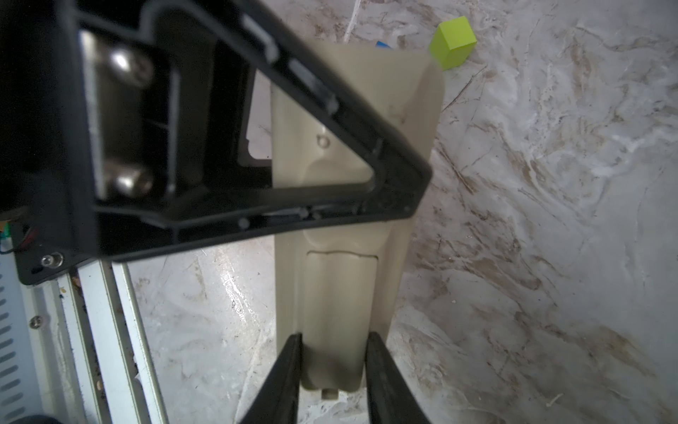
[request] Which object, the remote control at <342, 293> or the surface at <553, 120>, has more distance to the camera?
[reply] the surface at <553, 120>
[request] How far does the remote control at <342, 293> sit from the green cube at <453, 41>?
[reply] 264 millimetres
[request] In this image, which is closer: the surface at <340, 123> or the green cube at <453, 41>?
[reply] the surface at <340, 123>
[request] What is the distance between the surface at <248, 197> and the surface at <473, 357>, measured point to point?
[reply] 243 millimetres
